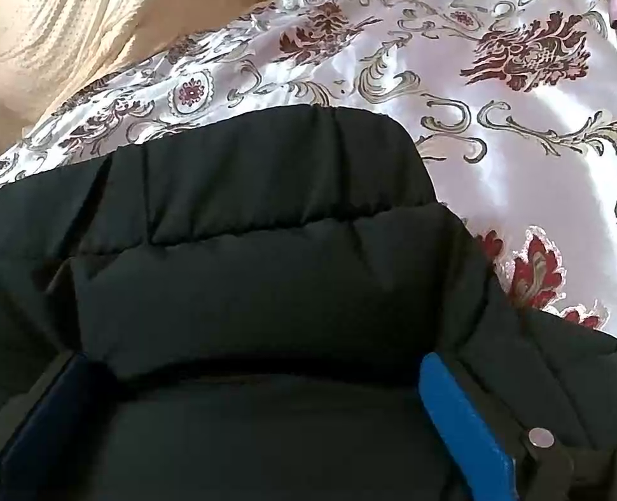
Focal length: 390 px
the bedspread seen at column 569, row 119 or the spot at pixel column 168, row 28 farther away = the spot at pixel column 168, row 28
